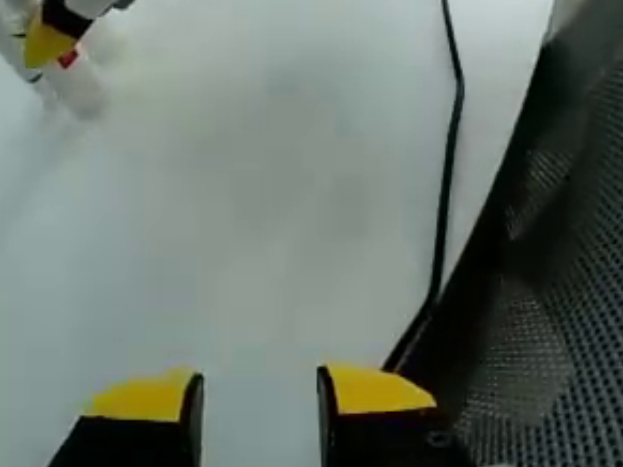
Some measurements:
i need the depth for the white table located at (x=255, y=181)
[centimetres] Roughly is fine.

about 23 centimeters

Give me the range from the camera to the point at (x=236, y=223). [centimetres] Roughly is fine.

about 22 centimeters

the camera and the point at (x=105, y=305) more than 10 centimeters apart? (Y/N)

Y

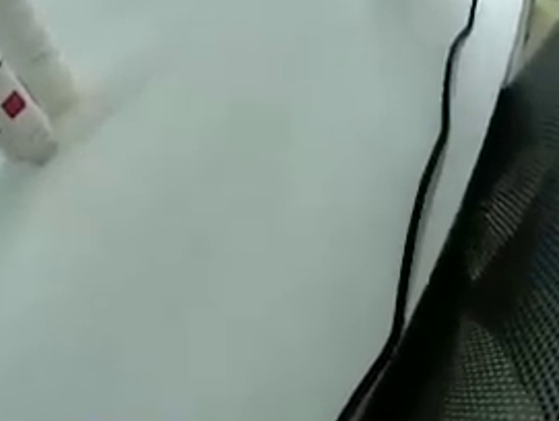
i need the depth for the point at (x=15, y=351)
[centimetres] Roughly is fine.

about 19 centimeters

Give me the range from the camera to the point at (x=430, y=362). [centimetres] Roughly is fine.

about 16 centimeters

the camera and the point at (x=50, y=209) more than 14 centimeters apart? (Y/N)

Y

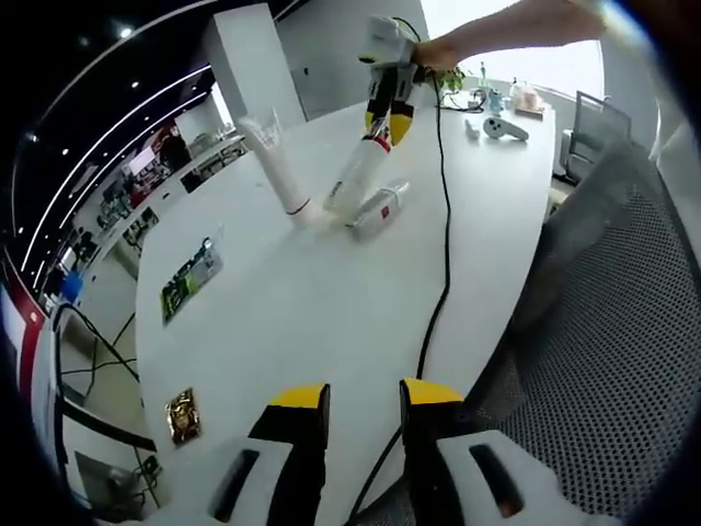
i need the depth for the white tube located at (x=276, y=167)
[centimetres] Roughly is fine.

about 26 centimeters

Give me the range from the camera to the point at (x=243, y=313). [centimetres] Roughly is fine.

about 26 centimeters

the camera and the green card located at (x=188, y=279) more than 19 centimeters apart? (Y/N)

Y

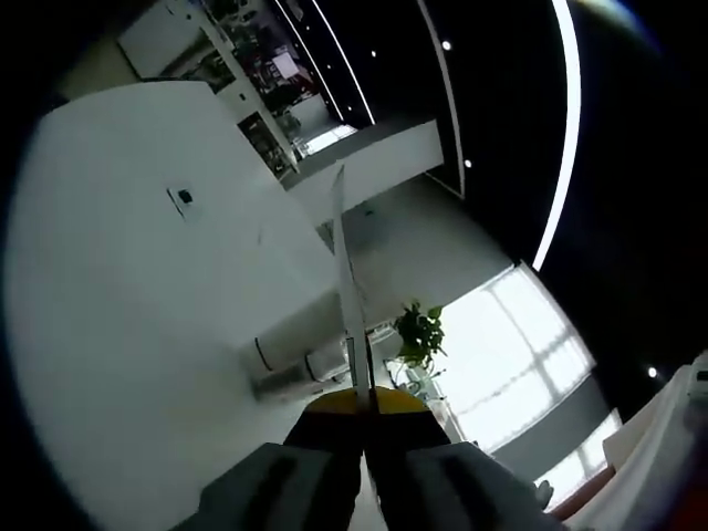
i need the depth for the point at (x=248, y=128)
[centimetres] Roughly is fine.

about 275 centimeters

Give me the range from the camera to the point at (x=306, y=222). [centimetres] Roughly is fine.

about 108 centimeters

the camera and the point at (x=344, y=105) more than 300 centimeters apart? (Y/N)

Y

